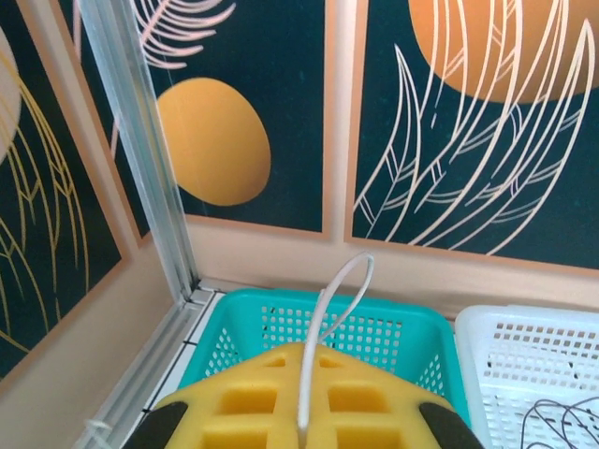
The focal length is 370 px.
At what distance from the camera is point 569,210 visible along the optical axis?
1.358ft

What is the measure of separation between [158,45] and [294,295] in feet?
1.088

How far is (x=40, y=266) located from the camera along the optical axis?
0.380 meters

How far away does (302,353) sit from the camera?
0.085 meters

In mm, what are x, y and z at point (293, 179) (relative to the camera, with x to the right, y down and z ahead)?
(-6, -62, 484)

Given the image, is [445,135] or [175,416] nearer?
[175,416]

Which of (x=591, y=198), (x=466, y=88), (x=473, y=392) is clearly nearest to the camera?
(x=473, y=392)

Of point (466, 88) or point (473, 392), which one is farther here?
point (466, 88)

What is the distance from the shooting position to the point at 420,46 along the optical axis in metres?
0.359

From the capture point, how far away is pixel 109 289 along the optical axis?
1.574ft

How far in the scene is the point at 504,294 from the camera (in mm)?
501

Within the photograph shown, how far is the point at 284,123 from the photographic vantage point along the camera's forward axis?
17.44 inches

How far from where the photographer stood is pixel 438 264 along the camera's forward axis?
0.502m

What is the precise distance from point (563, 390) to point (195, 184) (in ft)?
1.747

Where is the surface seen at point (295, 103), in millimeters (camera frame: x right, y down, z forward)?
(-3, -142, 425)

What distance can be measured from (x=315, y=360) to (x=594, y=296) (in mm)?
543

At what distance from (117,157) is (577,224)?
556 mm
